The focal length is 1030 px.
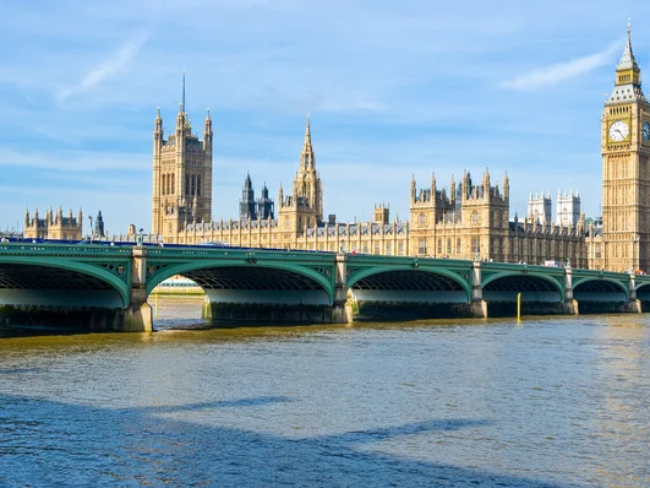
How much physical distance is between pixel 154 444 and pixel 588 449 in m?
12.8

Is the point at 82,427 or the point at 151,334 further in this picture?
the point at 151,334

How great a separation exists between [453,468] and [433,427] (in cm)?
575

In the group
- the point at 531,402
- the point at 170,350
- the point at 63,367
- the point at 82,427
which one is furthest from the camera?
the point at 170,350

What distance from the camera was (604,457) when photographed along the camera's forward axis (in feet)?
95.5

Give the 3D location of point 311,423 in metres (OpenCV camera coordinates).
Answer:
(-0.44, 5.91, 33.85)

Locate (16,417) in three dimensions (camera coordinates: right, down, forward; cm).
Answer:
(-1025, 576, 3426)

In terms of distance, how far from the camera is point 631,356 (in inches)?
2269

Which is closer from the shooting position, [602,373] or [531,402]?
[531,402]

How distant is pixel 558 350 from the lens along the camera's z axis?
200 feet

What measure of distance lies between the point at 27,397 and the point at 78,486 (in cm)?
1330

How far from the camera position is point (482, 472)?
27402 millimetres

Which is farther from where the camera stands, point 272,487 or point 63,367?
point 63,367

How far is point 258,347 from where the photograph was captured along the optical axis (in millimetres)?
59209

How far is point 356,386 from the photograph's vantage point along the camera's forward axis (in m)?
42.8

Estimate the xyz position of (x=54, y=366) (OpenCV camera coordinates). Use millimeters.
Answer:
(-12562, 5657, 47849)

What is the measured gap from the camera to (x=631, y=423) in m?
34.5

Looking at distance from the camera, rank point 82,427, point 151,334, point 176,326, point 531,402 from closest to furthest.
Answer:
1. point 82,427
2. point 531,402
3. point 151,334
4. point 176,326

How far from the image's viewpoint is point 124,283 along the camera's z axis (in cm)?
6485

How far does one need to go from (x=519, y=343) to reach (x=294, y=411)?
105ft

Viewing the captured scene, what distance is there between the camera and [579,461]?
1127 inches

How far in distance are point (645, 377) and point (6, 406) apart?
28296 mm

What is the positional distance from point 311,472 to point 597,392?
18.3 m
